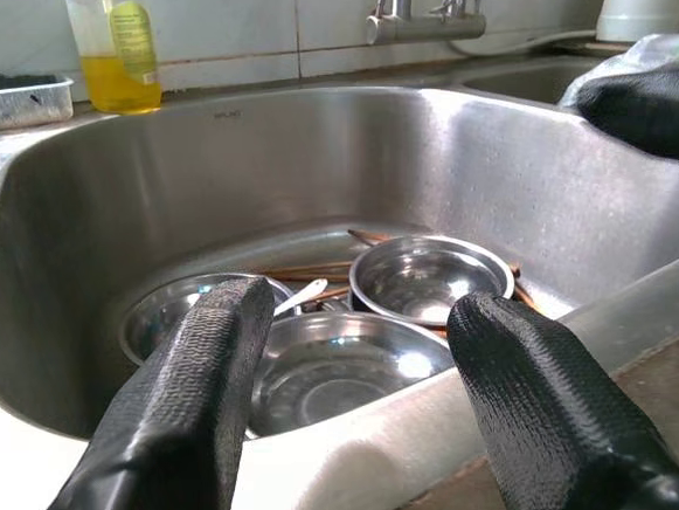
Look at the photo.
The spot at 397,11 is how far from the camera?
0.518 meters
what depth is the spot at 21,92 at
0.393 meters
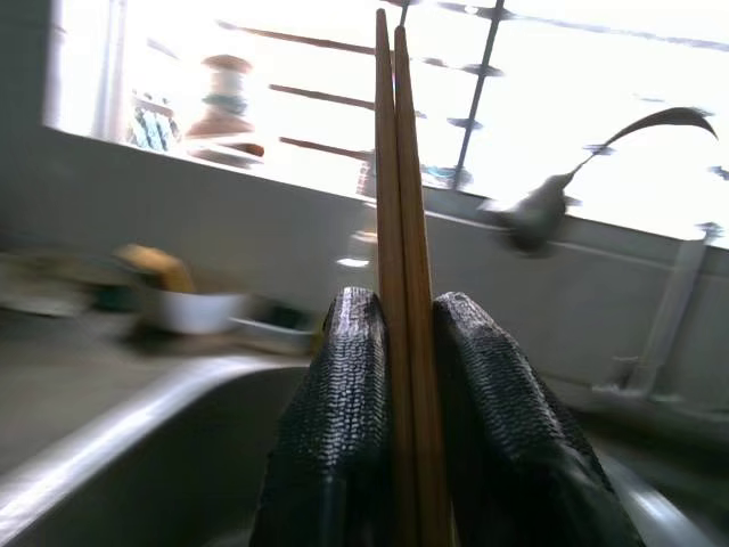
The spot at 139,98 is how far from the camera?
0.772 meters
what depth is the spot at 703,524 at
0.397 meters
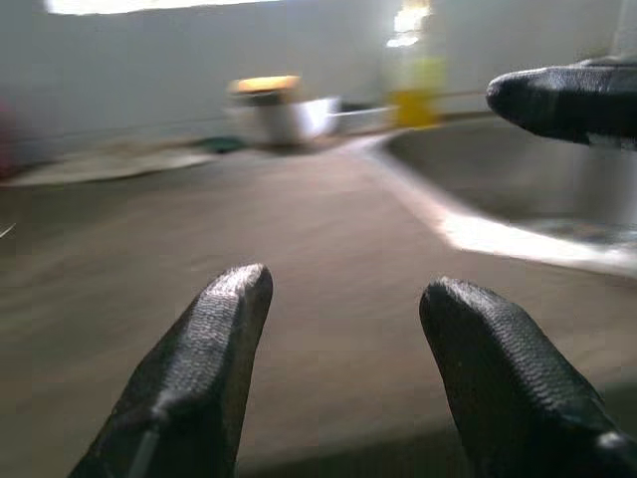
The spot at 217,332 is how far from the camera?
0.069 meters
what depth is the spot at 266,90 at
0.496 meters
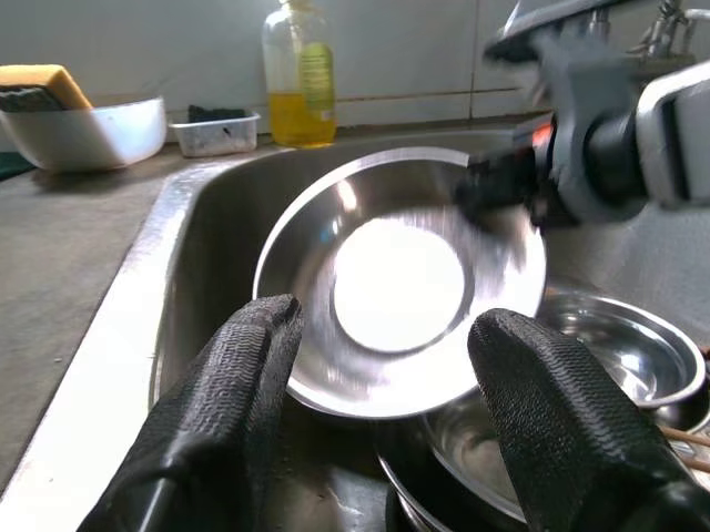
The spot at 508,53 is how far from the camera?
0.225 meters
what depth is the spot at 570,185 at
0.202 meters
